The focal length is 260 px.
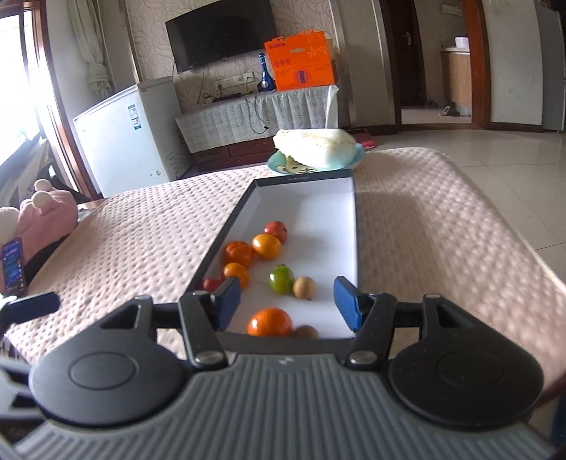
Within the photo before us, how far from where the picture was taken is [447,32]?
228.4 cm

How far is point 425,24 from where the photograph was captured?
2313 mm

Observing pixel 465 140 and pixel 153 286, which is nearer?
pixel 153 286

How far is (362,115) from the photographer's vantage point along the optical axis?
203.3 cm

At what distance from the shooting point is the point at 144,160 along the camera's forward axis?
181.1 cm

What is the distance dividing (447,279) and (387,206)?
168 mm

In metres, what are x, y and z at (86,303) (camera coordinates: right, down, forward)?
(-0.325, 0.140, 0.319)

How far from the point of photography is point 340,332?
228 mm

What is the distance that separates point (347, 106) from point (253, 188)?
6.124 feet

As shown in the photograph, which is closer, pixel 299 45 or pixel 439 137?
pixel 299 45

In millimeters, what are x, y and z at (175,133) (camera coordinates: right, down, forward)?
(-931, -699, 1985)

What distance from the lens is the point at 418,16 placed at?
2.27 metres

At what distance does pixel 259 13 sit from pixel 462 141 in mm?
1969

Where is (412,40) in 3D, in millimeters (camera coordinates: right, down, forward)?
(1602, -2246, 2497)

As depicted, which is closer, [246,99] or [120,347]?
[120,347]

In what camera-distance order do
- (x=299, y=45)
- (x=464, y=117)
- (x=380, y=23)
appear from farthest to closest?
(x=464, y=117)
(x=380, y=23)
(x=299, y=45)

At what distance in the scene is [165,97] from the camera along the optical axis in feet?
6.04

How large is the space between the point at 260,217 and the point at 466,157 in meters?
1.84

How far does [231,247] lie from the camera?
1.044 ft

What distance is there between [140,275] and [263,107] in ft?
5.26

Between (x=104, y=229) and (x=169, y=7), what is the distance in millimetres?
2289

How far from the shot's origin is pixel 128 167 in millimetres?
1855

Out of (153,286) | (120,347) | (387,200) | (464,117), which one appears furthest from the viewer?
(464,117)
